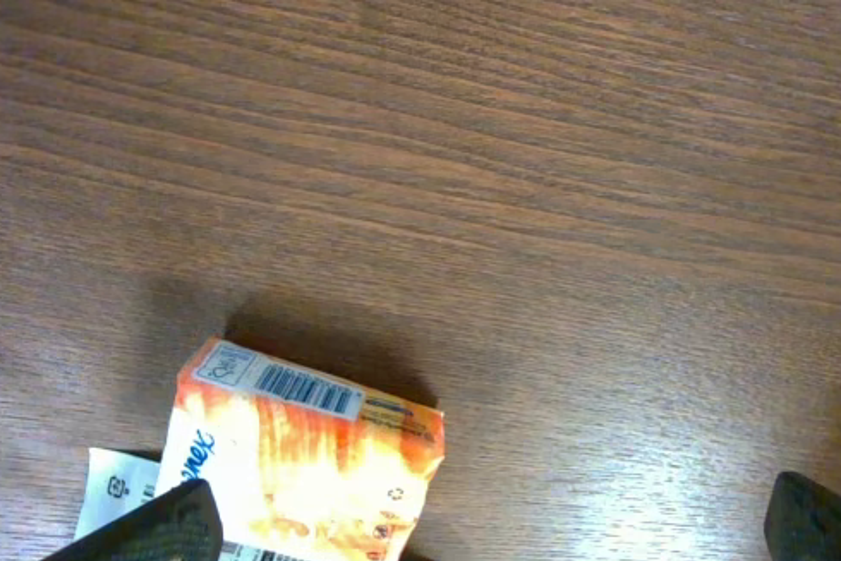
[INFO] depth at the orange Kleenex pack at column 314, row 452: 0.154 meters.
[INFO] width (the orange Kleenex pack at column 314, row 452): 0.074 meters.
